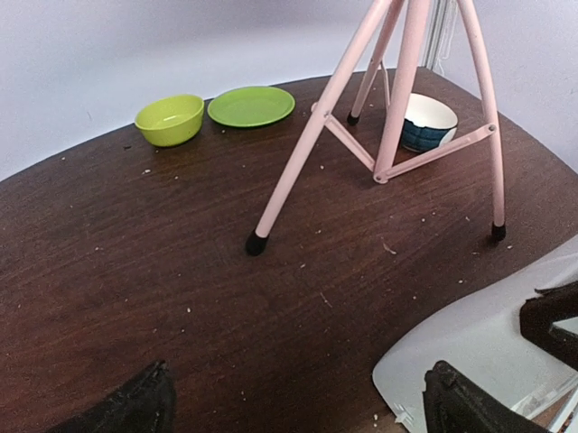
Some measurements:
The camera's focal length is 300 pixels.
depth of the spot at (x=548, y=96)
(A) 197.3 centimeters
(B) 99.0 centimeters
(C) 49.7 centimeters
=> C
checking depth order, the spot at (x=68, y=419) or the spot at (x=182, y=69) nearer the camera?
(A) the spot at (x=182, y=69)
(B) the spot at (x=68, y=419)
=> B
Given the spot at (x=217, y=328) and the spot at (x=368, y=389), return the one closer to the camera.
(A) the spot at (x=217, y=328)
(B) the spot at (x=368, y=389)
=> B
